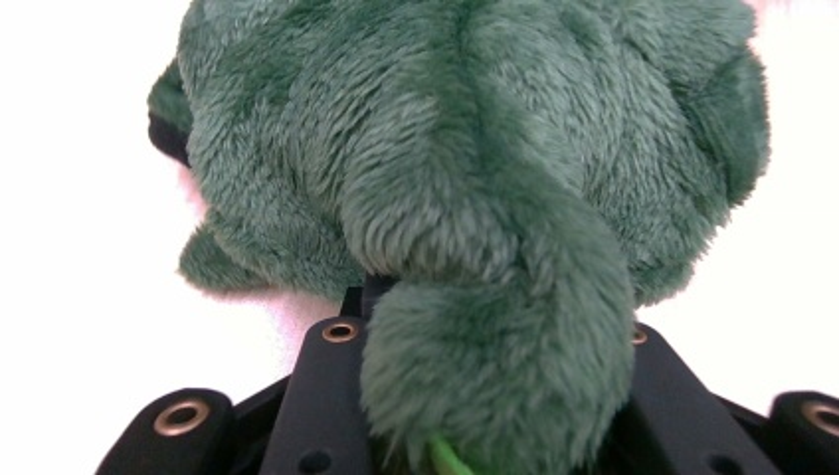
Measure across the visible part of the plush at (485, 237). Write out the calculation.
True span: about 13.4 cm
Edge pixels: (192, 237), (711, 237)
Span in the image = 711 - 192 = 519 px
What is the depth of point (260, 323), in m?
0.123
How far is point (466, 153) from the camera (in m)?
0.075
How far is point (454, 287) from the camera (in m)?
0.070
